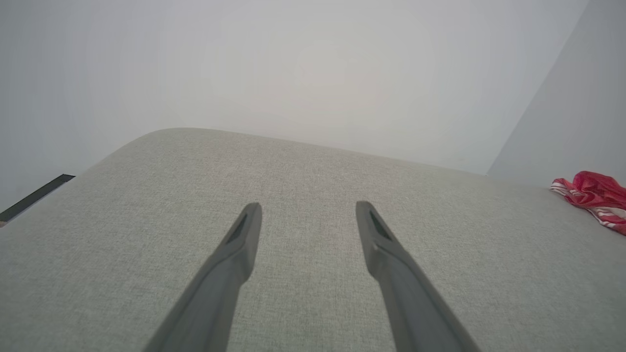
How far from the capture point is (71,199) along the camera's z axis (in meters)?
0.24

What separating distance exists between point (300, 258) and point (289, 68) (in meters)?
0.48

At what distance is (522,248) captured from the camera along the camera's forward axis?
0.25m

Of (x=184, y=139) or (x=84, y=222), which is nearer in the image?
(x=84, y=222)

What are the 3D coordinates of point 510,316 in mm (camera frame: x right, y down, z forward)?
(164, 121, 187)

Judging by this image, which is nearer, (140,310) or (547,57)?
(140,310)

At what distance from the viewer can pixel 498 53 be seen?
0.52m

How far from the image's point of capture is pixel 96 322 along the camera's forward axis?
154 millimetres

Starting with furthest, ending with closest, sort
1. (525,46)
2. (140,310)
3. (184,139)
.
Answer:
(525,46), (184,139), (140,310)

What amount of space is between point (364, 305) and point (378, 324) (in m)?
0.01

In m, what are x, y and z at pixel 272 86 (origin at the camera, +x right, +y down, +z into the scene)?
(-0.096, -0.205, 0.592)

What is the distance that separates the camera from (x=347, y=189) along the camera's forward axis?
0.31 m

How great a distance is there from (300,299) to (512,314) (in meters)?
0.18

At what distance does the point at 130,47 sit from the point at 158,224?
21.86 inches

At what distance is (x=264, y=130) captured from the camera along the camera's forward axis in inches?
25.55

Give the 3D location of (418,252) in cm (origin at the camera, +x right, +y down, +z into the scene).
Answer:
(10.5, 8.1, 23.2)

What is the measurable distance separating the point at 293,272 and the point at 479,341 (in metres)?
0.15

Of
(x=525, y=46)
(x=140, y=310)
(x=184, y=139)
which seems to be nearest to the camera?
(x=140, y=310)

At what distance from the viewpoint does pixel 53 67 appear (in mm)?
573

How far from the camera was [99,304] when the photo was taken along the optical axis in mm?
163

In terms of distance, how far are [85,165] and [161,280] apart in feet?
2.69

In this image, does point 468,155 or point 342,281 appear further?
point 468,155

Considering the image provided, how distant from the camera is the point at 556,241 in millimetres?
259
